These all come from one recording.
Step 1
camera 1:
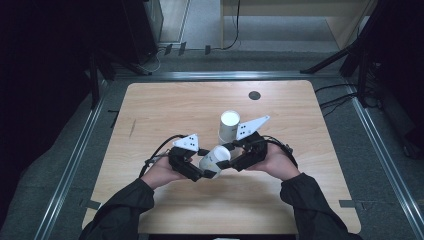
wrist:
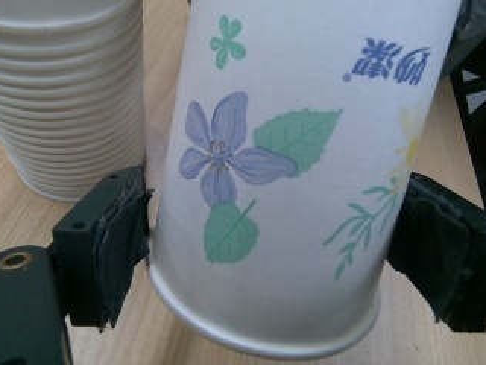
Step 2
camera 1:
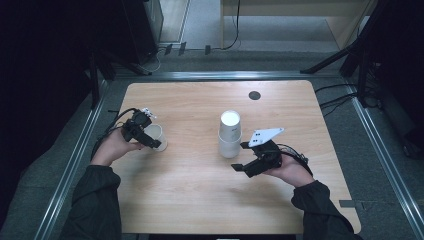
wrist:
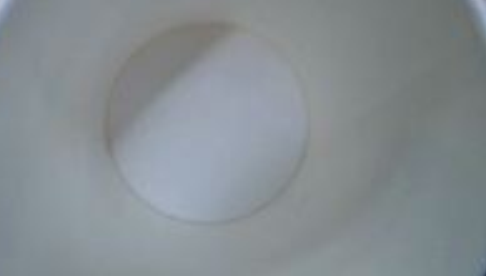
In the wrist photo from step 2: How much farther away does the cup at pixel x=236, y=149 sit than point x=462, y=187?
approximately 5.5 cm

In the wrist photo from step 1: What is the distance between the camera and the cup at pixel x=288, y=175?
approximately 6.3 cm

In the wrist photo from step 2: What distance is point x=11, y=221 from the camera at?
approximately 7.7 cm

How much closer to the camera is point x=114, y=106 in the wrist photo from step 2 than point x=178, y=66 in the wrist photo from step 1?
11.1 cm

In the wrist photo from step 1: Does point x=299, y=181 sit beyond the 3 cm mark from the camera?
yes

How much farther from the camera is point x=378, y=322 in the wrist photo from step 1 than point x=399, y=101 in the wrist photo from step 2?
7.8 cm

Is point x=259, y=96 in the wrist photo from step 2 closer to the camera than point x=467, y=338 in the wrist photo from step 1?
yes

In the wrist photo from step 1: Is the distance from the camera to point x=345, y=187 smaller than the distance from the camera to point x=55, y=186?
yes

